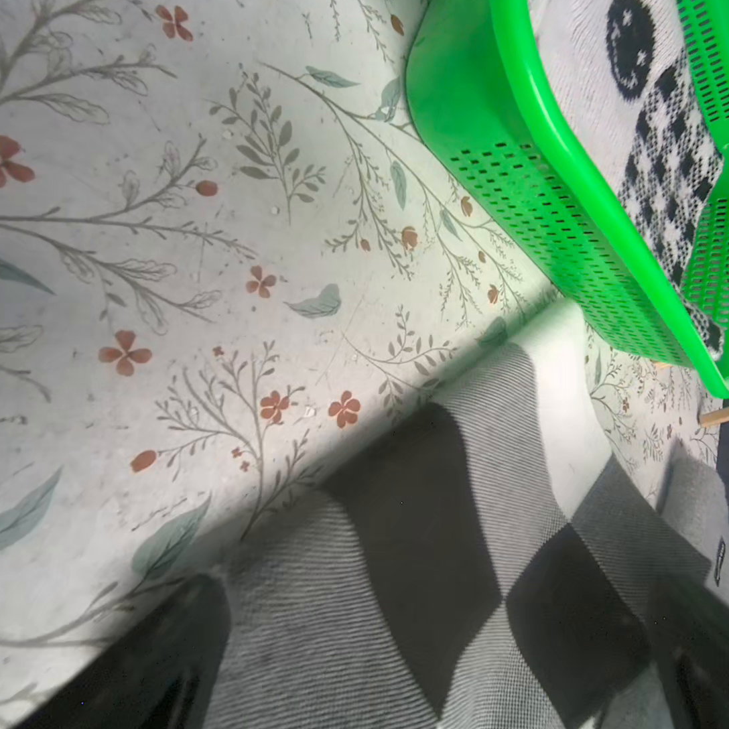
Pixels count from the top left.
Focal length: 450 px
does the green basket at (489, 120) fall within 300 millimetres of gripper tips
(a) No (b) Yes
(b) Yes
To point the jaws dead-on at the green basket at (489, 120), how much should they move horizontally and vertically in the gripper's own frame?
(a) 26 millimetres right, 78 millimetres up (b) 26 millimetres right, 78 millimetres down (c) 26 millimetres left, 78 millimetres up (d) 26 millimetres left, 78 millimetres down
(a) 26 millimetres right, 78 millimetres up
